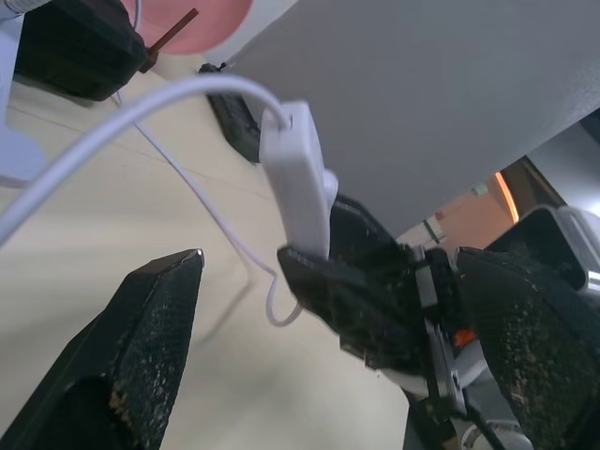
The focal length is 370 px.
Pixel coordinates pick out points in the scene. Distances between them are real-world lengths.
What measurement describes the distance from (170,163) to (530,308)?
1.166 feet

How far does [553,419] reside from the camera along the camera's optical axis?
6.5cm

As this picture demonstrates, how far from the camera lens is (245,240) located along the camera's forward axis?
41.7 cm

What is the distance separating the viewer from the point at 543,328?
6.7 centimetres

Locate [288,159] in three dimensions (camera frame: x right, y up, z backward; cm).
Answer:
(-0.3, 1.6, -9.1)

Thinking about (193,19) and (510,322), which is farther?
(193,19)

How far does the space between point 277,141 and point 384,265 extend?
0.099 m

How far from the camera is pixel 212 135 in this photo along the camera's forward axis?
1.740 feet

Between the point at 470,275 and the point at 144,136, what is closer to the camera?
the point at 470,275

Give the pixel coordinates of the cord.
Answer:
(134, 108)

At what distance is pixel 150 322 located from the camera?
0.067m

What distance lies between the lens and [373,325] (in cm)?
13.5

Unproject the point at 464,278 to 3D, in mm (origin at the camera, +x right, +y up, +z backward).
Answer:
(44, -14, -98)

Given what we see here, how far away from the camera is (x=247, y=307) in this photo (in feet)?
1.112

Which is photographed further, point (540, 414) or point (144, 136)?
point (144, 136)

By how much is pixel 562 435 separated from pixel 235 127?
1.825ft

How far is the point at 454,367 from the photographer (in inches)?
5.62

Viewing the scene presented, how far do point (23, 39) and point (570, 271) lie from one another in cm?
33.0
